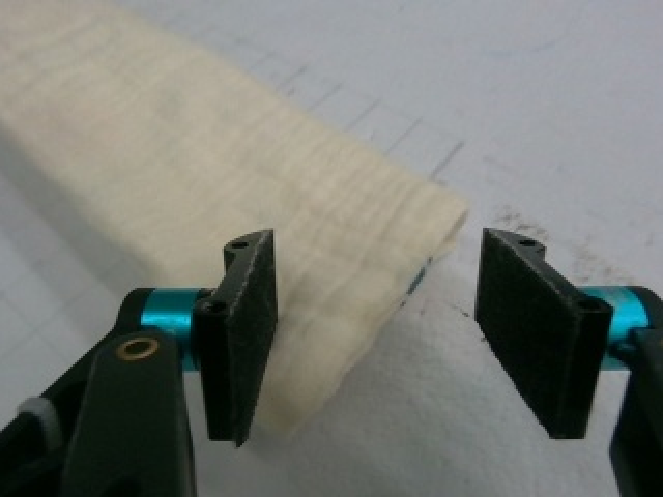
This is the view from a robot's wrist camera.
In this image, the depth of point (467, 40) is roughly 213 mm.
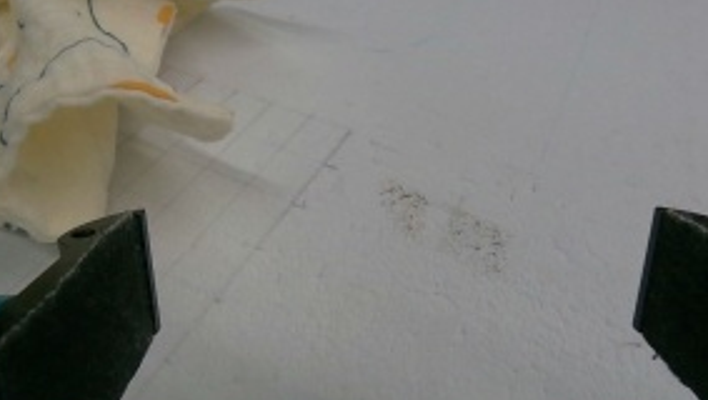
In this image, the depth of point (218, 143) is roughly 220 mm.
